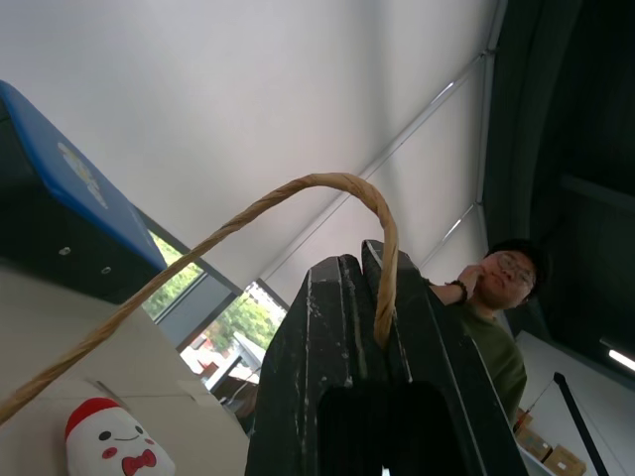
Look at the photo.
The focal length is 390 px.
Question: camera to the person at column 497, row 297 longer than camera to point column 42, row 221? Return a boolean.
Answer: true

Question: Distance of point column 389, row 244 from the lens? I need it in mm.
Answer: Roughly 69 millimeters from the viewpoint.

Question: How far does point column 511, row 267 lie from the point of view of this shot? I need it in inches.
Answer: Depth: 42.2 inches.

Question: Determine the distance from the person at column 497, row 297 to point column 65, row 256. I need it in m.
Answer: That's roughly 1.007 meters.

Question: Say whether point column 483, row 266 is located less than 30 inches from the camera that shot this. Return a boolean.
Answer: false

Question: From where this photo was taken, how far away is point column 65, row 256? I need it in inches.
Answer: About 18.6 inches.

